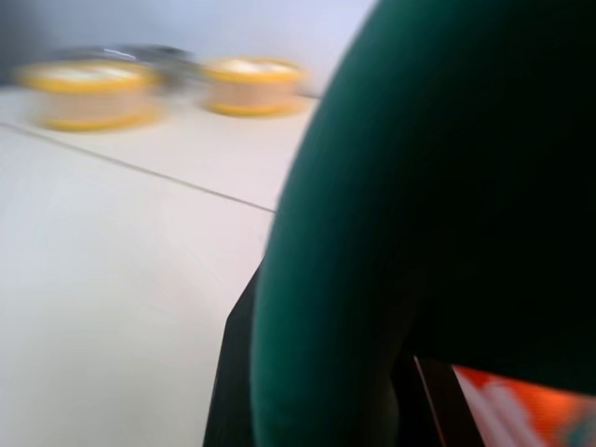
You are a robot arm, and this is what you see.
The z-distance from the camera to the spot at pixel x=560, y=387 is 0.07m.
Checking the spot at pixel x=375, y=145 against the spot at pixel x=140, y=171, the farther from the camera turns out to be the spot at pixel x=140, y=171.
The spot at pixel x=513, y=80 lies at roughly 0.04m from the camera.
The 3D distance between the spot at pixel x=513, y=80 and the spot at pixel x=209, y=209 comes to 0.26m.
